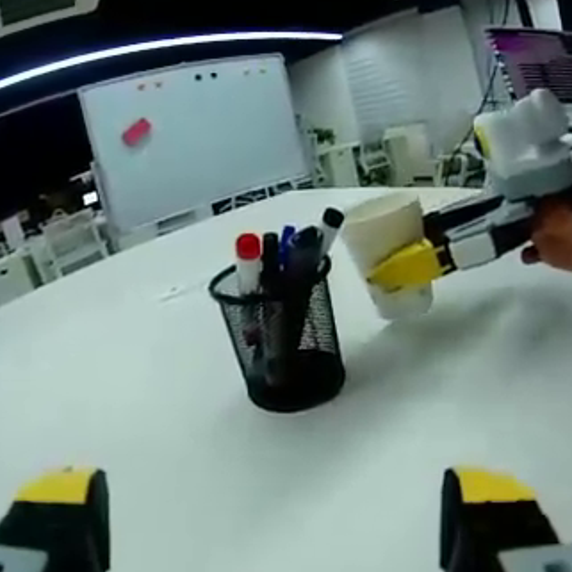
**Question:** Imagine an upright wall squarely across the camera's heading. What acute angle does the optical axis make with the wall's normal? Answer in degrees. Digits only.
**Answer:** 21

